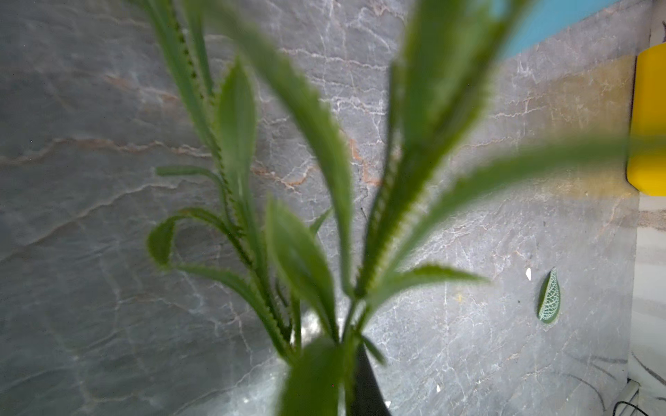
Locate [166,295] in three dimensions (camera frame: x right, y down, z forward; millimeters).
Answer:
(-59, 29, 79)

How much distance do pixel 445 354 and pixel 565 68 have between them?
0.288m

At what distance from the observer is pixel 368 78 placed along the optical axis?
0.384 ft

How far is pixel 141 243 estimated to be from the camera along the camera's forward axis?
0.247 ft

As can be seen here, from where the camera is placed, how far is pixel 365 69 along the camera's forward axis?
116 mm

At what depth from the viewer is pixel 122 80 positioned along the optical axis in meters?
0.072

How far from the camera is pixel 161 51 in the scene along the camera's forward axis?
7.6cm

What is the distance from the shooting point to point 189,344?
8.3cm

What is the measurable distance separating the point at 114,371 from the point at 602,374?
22.22 inches

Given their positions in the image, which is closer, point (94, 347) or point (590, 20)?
point (94, 347)

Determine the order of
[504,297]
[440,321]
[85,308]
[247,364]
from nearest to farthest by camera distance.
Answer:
[85,308], [247,364], [440,321], [504,297]

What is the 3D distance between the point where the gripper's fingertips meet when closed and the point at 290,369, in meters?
0.027

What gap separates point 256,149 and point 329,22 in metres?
0.065

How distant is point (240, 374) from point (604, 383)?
0.549m

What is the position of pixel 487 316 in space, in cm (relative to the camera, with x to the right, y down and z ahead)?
(11.6, 8.1, 18.1)

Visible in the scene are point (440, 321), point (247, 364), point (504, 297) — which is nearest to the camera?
point (247, 364)

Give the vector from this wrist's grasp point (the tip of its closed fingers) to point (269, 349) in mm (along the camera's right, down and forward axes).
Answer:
(-29, 6, 2)

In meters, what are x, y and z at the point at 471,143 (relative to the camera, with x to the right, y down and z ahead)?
(0.093, -0.041, 0.163)

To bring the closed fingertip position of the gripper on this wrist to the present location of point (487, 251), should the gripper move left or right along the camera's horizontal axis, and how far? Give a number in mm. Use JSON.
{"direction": "right", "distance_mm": 114}

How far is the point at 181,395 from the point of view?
8.3cm

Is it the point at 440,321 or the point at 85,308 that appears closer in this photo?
the point at 85,308

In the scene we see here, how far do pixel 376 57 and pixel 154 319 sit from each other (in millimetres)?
140

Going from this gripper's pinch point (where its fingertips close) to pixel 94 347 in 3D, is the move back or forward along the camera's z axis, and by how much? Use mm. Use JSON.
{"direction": "back", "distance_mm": 24}

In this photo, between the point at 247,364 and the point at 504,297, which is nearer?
the point at 247,364

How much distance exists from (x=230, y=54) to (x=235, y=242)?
6.5cm

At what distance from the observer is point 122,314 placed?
0.243 ft

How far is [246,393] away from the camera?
9.4 cm
